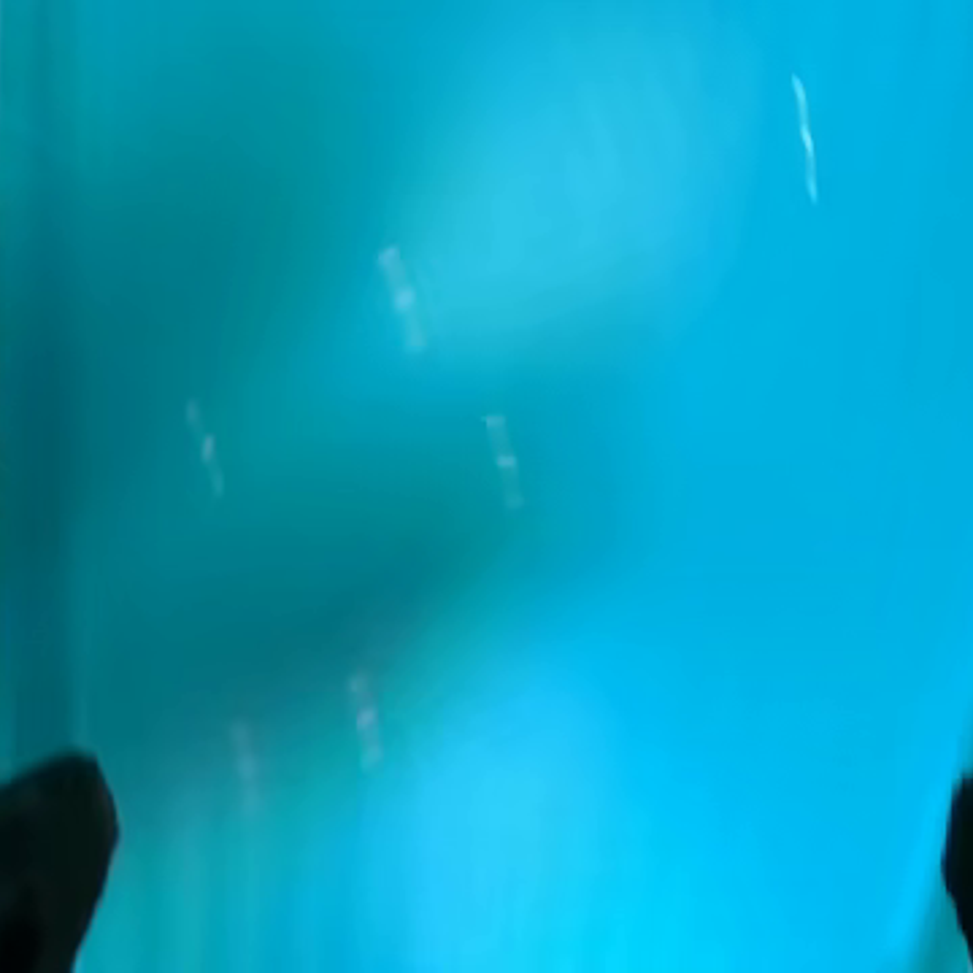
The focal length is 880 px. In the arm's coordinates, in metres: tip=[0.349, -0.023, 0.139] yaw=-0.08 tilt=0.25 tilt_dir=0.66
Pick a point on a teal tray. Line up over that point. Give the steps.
Teal tray: at (574, 336)
Where the gripper would land: (429, 462)
Offset right in the image ≈ 0.038 m
Offset up in the image ≈ 0.032 m
Image right, in the arm's axes = (cos(yaw), sin(yaw)) = (cos(-0.08), sin(-0.08)) = (0.997, -0.080)
Image up, in the arm's axes = (-sin(yaw), cos(yaw)) = (0.080, 0.997)
Move = offset right × image right + offset up × image up = 0.038 × (0.997, -0.080) + 0.032 × (0.080, 0.997) = (0.040, 0.029) m
Goal = tip + move = (0.349, -0.023) + (0.040, 0.029) = (0.389, 0.006) m
Distance to move = √(0.040² + 0.029²) = 0.049 m
Lined up before the move (within 0.02 m)? 0.049 ≥ 0.02, so no
